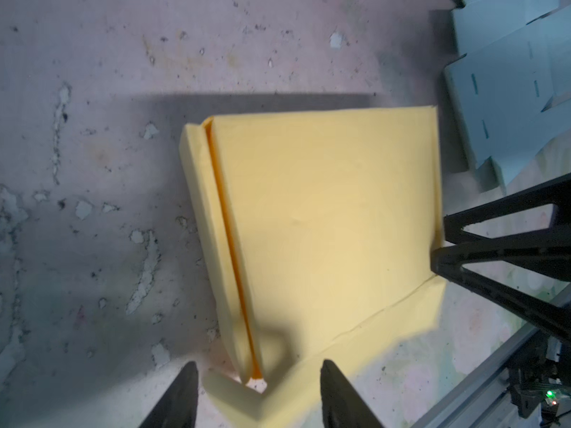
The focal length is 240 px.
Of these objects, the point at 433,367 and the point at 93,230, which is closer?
the point at 93,230

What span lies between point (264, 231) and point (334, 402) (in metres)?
0.061

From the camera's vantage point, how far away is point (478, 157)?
281 millimetres

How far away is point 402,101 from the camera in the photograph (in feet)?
0.746

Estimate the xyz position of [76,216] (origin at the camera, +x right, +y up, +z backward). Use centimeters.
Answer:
(-9.8, -0.1, -10.2)

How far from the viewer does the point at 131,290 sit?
0.365 feet

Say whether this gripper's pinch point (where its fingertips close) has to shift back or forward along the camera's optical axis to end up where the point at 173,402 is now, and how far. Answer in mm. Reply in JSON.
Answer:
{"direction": "back", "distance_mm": 25}

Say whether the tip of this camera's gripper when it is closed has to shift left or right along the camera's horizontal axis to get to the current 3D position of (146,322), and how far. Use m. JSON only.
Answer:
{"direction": "left", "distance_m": 0.060}

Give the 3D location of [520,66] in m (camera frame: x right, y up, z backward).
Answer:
(0.277, 0.164, -0.342)

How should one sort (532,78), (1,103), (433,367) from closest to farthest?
(1,103)
(433,367)
(532,78)

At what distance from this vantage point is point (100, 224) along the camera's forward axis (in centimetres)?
10.6

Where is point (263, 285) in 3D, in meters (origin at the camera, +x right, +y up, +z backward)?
(-0.010, -0.030, -0.102)

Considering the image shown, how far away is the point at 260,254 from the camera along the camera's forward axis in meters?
0.102

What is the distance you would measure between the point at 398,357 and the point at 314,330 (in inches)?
5.65

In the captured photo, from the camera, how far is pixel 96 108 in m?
0.109

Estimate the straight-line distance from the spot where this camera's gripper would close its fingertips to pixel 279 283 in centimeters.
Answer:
3.5

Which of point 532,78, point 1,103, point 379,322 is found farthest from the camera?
point 532,78

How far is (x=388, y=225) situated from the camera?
146mm

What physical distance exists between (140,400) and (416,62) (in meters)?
0.313

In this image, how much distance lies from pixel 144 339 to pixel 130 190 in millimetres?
72

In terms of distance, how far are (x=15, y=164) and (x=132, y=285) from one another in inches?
2.73

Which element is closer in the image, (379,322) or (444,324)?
(379,322)

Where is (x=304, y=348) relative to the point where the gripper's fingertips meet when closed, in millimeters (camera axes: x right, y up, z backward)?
(21, -2, -23)

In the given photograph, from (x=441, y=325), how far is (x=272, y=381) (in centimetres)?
21.5

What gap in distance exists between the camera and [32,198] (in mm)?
94

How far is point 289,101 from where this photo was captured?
0.548ft

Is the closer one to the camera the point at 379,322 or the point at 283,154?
the point at 283,154
